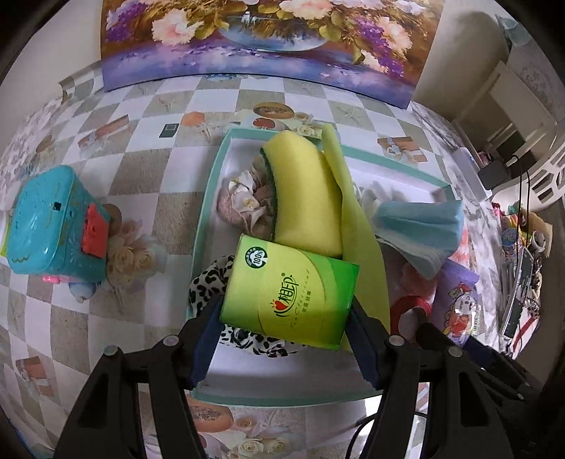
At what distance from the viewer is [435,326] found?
0.451ft

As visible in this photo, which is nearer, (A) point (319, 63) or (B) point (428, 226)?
(B) point (428, 226)

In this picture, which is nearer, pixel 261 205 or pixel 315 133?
pixel 261 205

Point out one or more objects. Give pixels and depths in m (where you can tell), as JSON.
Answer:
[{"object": "leopard-print scrunchie", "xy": [204, 282], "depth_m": 0.129}, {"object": "teal toy box", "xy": [53, 226]}, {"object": "green tissue pack", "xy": [292, 289], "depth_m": 0.099}]

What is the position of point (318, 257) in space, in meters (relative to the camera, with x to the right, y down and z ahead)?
(0.017, 0.007, 0.102)

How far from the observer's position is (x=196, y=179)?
7.59 inches

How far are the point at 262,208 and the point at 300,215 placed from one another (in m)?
0.040

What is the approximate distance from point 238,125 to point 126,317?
23.3 cm

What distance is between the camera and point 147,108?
218 mm

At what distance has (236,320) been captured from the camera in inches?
3.82

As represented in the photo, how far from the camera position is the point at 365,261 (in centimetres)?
14.7

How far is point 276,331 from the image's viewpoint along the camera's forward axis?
0.096 meters

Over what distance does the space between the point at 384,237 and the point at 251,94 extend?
253 millimetres

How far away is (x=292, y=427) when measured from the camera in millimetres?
134

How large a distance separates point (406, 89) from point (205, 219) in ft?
1.391

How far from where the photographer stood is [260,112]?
0.780 feet

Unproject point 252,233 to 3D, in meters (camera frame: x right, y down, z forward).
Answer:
(-0.021, -0.007, 0.158)

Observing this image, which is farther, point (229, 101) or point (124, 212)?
point (229, 101)
